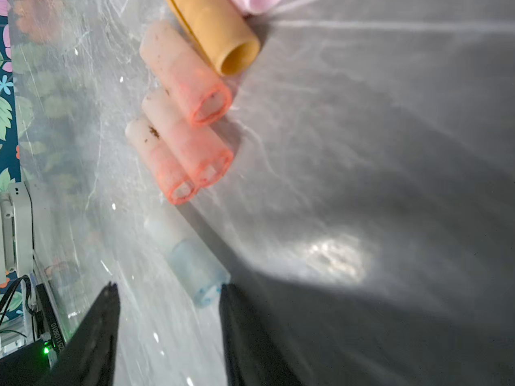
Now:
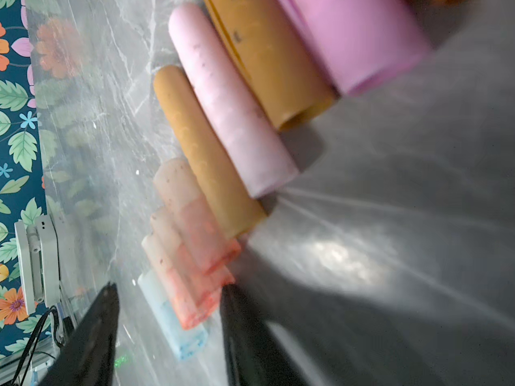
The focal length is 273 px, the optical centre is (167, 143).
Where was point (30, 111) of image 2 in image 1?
[5, 75]
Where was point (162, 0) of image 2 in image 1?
out of view
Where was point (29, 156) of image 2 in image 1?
[3, 123]
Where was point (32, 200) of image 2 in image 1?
[5, 171]
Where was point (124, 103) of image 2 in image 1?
[109, 8]
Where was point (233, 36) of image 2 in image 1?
out of view
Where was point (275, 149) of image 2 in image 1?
out of view
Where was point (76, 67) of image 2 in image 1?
out of view
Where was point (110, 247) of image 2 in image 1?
[89, 181]
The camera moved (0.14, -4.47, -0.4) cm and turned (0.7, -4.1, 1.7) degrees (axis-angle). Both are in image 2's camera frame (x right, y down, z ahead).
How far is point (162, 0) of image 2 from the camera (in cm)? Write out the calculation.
In image 1: out of view, so can't triangulate
Estimated depth: about 11.0 cm
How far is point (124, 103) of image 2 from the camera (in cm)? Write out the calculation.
In image 1: (109, 8)
Lens distortion: small, but non-square pixels can throw off triangulation
Estimated depth: about 15.3 cm
